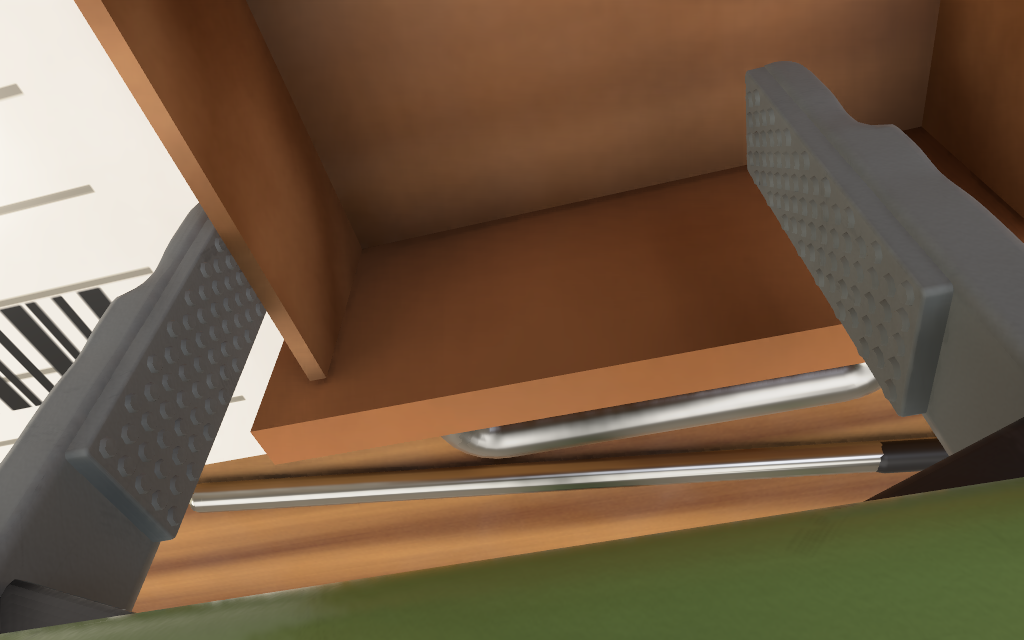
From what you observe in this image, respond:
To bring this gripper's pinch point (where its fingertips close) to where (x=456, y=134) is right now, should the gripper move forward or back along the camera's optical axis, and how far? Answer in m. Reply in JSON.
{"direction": "forward", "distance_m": 0.032}

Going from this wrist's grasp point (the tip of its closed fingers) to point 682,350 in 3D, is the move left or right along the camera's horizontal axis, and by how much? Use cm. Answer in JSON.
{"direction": "right", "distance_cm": 3.9}

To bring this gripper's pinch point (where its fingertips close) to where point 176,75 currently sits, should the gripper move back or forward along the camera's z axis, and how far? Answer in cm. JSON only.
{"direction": "back", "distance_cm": 2.2}

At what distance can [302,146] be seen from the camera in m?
0.170

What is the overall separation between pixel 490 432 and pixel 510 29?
10.6cm

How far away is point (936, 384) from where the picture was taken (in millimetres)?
85

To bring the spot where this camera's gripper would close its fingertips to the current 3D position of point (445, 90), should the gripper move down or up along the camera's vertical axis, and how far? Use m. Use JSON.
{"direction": "up", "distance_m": 0.028}

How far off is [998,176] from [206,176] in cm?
16.3

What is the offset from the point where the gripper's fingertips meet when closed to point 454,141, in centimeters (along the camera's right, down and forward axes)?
(-1.1, -1.7, 3.4)

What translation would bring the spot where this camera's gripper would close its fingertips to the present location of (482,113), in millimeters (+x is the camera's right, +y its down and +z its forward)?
(-3, -23, 29)

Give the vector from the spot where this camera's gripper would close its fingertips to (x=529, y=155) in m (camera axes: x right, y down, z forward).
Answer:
(0.009, -0.014, 0.036)

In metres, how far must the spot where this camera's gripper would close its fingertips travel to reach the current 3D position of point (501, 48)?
0.040

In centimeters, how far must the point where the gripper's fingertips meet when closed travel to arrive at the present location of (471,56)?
4.0

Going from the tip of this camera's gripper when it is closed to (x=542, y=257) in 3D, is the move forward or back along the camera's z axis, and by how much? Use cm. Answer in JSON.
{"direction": "forward", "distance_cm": 3.1}

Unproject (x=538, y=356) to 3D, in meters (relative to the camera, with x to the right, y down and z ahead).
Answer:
(0.006, 0.008, 0.147)

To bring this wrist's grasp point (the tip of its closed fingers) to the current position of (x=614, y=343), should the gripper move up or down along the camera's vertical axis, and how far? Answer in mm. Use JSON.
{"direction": "down", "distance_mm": 34}

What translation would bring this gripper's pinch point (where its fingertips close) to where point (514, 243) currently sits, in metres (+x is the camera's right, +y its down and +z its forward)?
(0.005, 0.009, 0.039)

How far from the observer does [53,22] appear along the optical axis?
17.2 centimetres

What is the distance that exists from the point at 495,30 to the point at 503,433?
10.6 centimetres

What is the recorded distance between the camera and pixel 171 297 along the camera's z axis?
0.116 metres
